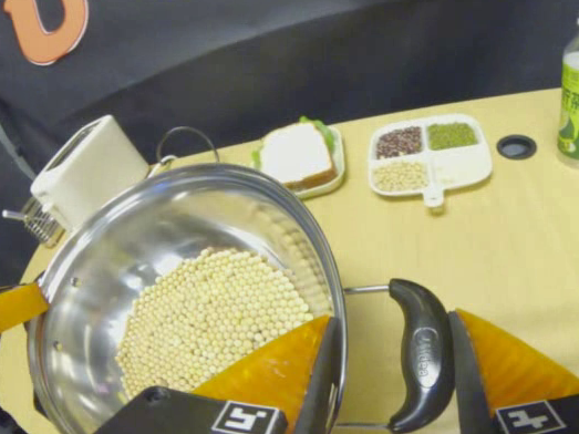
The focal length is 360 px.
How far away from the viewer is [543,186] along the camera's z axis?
0.33 metres

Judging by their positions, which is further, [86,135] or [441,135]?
[86,135]

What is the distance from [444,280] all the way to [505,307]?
0.07 m

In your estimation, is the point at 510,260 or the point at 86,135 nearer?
the point at 510,260

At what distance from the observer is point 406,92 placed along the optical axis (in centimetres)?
62.4

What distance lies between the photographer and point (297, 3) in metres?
0.53

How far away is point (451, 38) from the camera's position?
51.8 cm

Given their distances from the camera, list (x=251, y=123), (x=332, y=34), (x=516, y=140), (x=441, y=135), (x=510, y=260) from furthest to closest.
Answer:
(x=251, y=123) > (x=332, y=34) > (x=441, y=135) > (x=516, y=140) > (x=510, y=260)

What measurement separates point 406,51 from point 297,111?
258 mm

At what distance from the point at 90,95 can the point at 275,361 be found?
0.85 m

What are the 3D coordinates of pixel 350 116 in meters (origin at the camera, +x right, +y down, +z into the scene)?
(0.118, -0.230, 0.688)

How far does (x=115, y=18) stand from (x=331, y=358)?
0.79 metres

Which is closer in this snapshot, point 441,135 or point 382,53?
point 441,135

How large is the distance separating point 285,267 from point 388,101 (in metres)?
0.54

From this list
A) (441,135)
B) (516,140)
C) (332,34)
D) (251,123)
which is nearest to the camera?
(516,140)

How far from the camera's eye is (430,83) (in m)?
0.60

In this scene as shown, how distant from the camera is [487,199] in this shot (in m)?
0.36

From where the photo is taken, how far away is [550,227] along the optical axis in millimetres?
293

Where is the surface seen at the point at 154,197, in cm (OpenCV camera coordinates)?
(-10.7, -1.4, 26.4)

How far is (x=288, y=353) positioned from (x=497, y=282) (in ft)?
0.84

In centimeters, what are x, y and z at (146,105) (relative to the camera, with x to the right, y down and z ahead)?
(-34.0, -26.6, 73.1)

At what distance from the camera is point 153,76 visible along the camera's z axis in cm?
67.6

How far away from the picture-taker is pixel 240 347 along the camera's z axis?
0.698 ft
